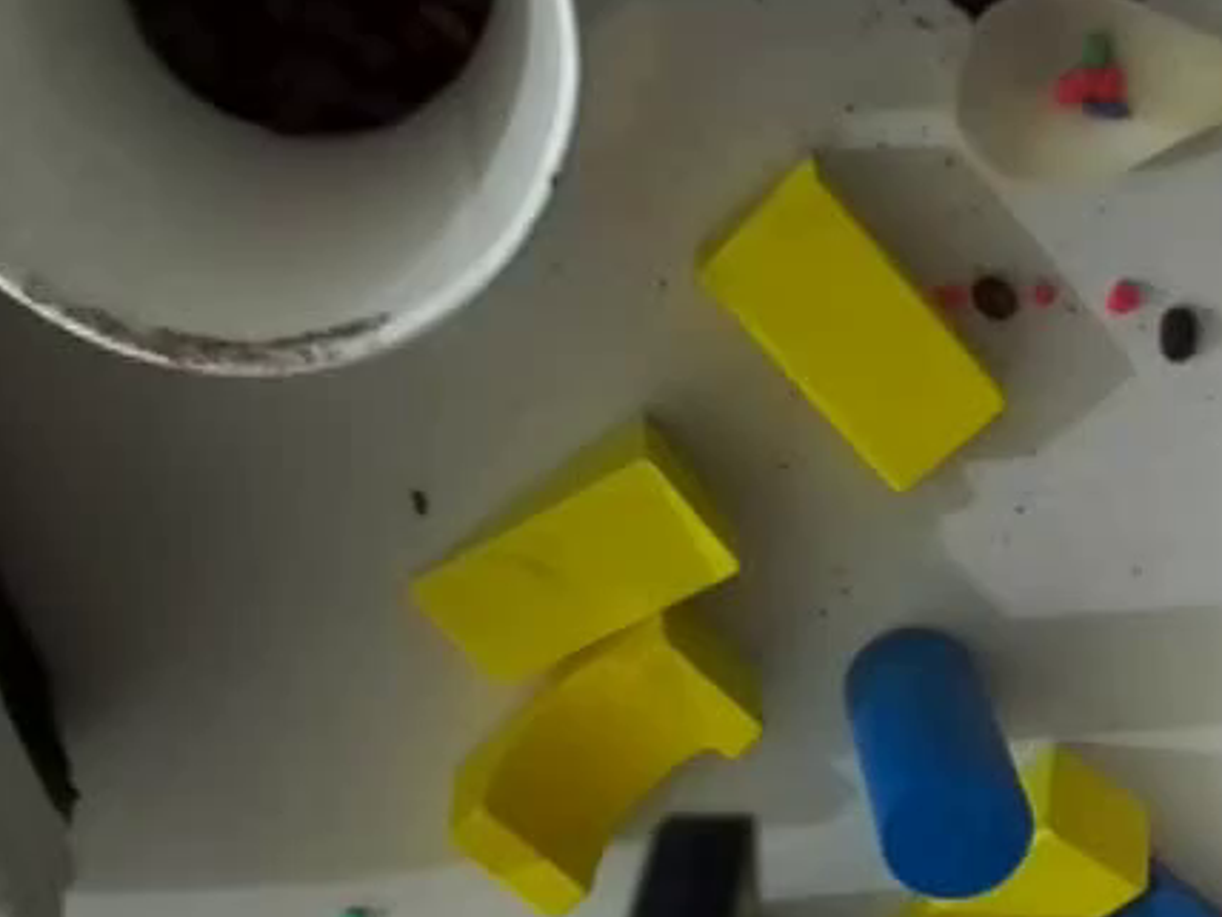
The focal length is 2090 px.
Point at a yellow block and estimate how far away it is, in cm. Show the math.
Position in the image: (829, 307)
Edge pixels: (751, 214), (958, 451)
Apparent size = sqrt((958 - 751)**2 + (451 - 214)**2) = 315 px
Real size ~ 6.0 cm
Distance from the camera = focal length * real size / apparent size = 2090 * 6.0 / 315 = 39.8 cm
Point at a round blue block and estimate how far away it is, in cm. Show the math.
Position in the image: (932, 749)
Edge pixels: (866, 783), (1003, 742)
Apparent size = sqrt((1003 - 866)**2 + (783 - 742)**2) = 143 px
Real size ~ 2.7 cm
Distance from the camera = focal length * real size / apparent size = 2090 * 2.7 / 143 = 39.5 cm
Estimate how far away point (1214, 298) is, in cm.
41.7
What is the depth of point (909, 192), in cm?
39.8
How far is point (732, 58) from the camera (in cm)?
38.1
